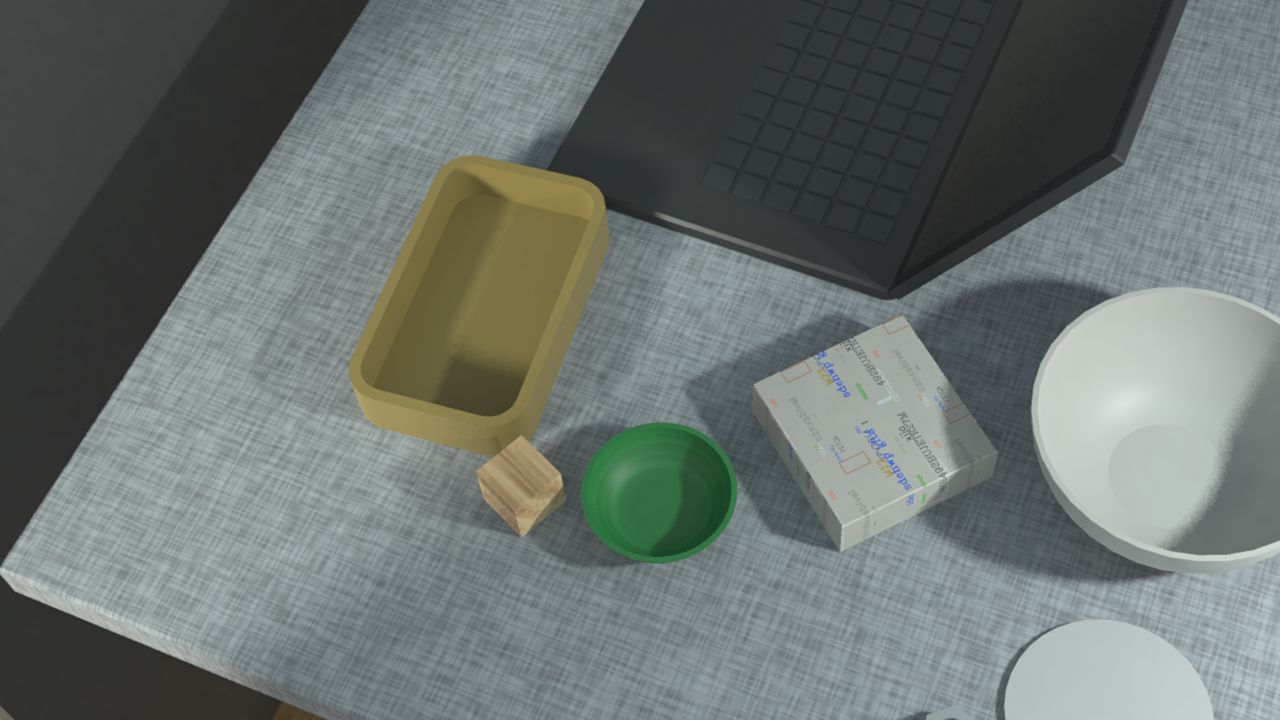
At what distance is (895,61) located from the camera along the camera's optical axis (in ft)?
3.58

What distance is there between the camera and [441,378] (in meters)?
1.01

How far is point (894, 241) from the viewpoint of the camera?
3.362 ft

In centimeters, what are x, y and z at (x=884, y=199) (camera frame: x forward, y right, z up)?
(103.9, 13.8, 9.1)

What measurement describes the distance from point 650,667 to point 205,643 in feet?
0.75

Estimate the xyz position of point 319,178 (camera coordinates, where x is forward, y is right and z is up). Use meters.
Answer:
(1.089, -0.189, 0.107)

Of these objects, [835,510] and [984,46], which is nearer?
[835,510]

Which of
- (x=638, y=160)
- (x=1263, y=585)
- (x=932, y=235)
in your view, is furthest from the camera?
(x=638, y=160)

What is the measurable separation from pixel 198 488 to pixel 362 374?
0.351ft

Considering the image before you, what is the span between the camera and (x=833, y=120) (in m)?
1.07

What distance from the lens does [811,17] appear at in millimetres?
1111

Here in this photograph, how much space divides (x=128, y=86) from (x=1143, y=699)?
71.2cm

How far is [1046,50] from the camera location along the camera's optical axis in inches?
39.59

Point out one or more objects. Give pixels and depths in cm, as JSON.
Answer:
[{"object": "tray", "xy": [481, 305], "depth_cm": 103.1}]

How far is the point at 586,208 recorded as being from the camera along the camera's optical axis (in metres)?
1.05

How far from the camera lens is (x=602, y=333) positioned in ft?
3.35

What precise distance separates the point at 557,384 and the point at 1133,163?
355 millimetres

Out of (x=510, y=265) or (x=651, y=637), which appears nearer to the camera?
(x=651, y=637)
